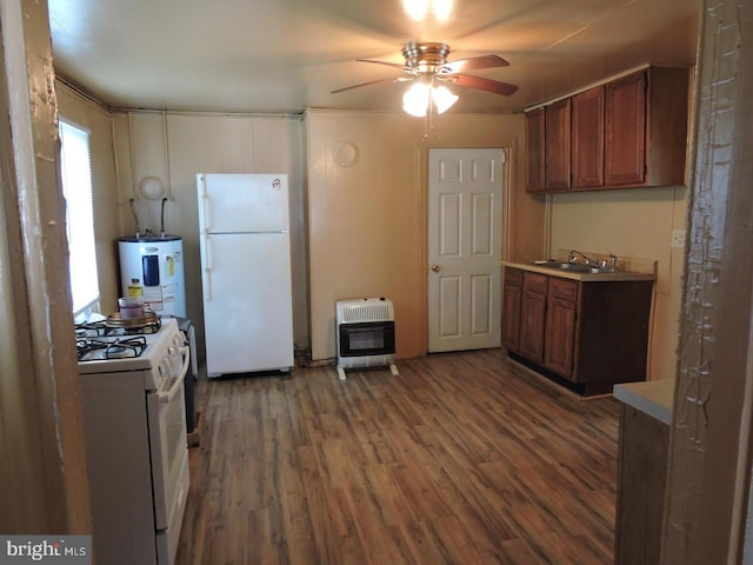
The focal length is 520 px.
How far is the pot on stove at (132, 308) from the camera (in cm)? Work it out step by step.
Edge pixels: (119, 308), (143, 308)
Physical size ≈ 11.3 cm
Size in the image = 143 - 119 = 24 px
Depth = focal length · physical size / size in the image = 520 · 11.3 / 24 = 244.8 cm
